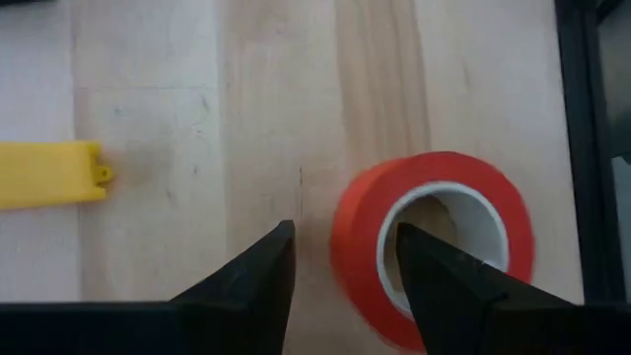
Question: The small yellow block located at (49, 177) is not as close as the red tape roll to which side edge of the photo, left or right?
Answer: right

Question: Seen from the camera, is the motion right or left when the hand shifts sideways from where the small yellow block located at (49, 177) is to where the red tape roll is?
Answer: right

